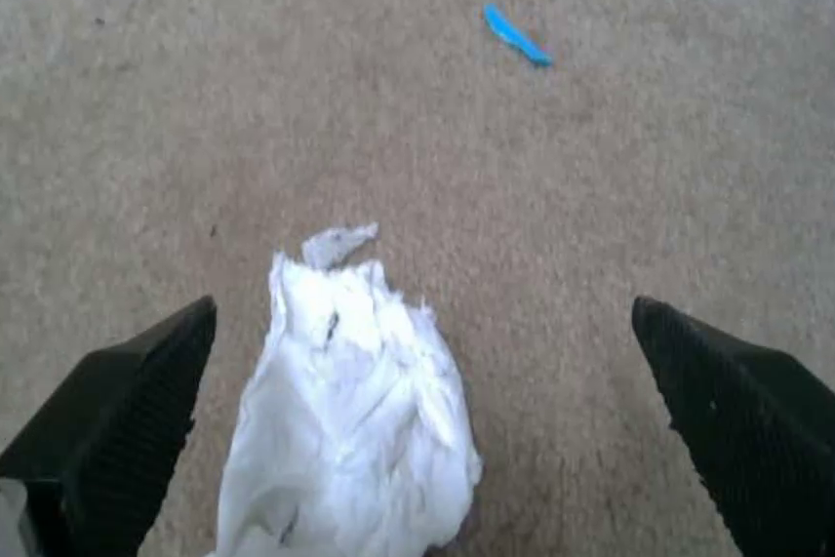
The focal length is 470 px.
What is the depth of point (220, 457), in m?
0.153
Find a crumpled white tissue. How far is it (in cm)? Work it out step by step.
Position in the image: (347, 434)
Edges: (239, 409), (482, 466)
Size in pixels = sqrt((482 - 239)**2 + (466 - 409)**2) = 250 px
Real size ~ 7.4 cm
Depth = focal length * real size / size in pixels = 470 * 7.4 / 250 = 13.9 cm
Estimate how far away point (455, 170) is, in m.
0.206
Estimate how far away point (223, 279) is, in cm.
17.8
